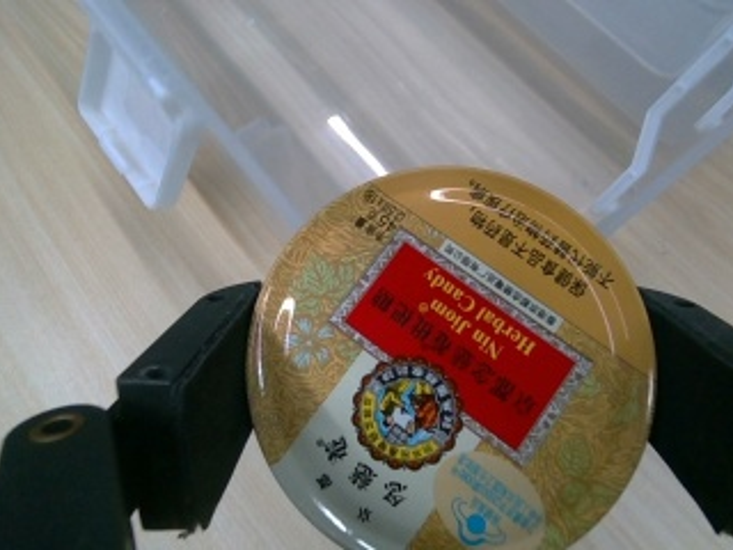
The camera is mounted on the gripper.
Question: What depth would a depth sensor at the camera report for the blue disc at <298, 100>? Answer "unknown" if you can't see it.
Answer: unknown

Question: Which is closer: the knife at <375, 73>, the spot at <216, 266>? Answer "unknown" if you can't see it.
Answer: unknown

